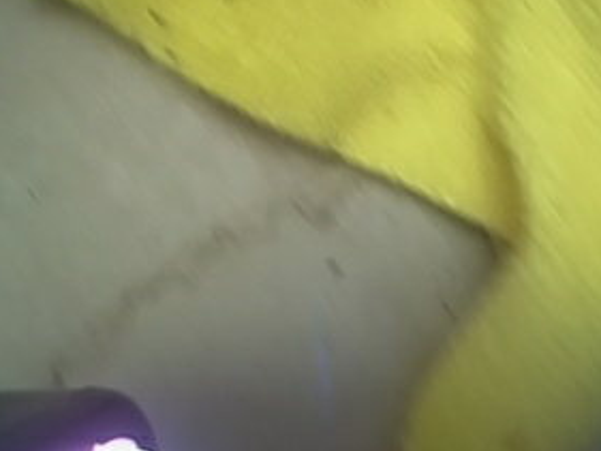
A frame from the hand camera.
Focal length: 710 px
**Could you estimate how far the point at (550,409) is from the camera?**
9.7 cm

**Compute the depth of the point at (582,221) in camera coordinates.**
8.9 cm

**What's the range from the camera to the point at (105,30)?**
13.5 cm

**Depth reading at the point at (294,112)?**
12.0 cm

**What's the z-distance of the point at (313,9) from the camera?**
11.2 cm

**Is the point at (529,210) or is the point at (411,105) the farther one from the camera?**
the point at (411,105)

**The point at (294,112) and the point at (105,30): distance?**
4.2 cm

